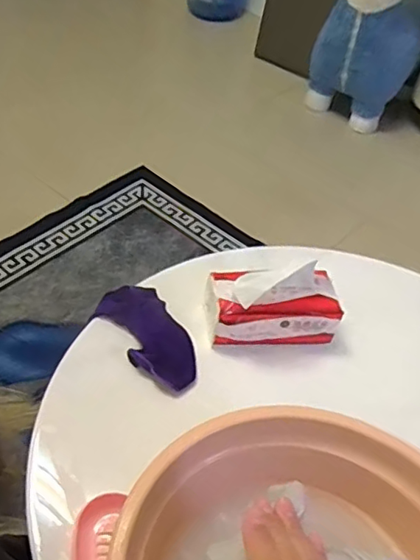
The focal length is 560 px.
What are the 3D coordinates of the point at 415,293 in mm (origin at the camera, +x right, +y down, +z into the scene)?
(312, 25, 902)

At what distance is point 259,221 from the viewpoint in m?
1.76

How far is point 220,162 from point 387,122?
2.063 ft

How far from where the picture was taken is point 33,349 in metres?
1.24

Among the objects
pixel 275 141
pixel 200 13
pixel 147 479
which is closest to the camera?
pixel 147 479

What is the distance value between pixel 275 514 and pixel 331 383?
466mm

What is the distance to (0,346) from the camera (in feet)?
3.90

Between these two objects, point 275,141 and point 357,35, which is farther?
point 275,141

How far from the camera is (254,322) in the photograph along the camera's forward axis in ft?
2.57

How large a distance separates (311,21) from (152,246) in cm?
128.7

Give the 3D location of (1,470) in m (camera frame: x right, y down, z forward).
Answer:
(-0.403, 0.370, 1.016)

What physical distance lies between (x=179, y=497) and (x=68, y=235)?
3.673ft

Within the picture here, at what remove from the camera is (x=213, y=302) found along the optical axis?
0.81 m

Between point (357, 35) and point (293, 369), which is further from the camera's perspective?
point (357, 35)

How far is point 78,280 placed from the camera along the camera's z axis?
1409 millimetres

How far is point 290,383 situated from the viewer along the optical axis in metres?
0.82

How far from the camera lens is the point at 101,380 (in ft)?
2.44

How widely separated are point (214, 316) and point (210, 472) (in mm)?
272

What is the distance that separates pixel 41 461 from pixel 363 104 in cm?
182.5

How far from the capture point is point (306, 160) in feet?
7.18

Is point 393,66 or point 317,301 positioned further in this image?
point 393,66

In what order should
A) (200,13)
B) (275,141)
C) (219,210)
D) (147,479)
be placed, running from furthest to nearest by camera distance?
(200,13)
(275,141)
(219,210)
(147,479)

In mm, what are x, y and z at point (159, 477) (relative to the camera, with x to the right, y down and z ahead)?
(-50, 197, 534)
